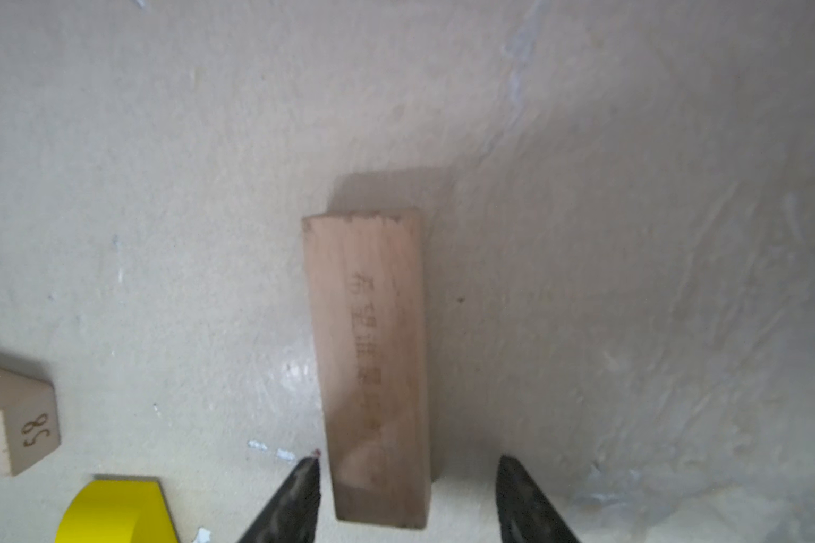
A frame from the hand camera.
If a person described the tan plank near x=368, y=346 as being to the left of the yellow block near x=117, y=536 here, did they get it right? No.
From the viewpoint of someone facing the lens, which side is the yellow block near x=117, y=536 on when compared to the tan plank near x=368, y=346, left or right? Right.
